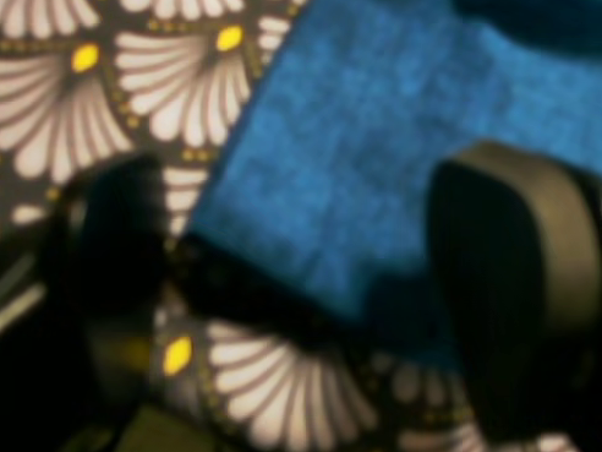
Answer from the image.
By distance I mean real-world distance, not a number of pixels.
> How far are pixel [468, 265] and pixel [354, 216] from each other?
0.035 meters
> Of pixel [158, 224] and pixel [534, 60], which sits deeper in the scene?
Pixel [534, 60]
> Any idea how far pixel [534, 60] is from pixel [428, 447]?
0.084 meters
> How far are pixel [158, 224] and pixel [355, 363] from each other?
0.044 meters
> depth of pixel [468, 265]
0.094 meters
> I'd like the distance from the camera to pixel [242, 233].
0.117 meters
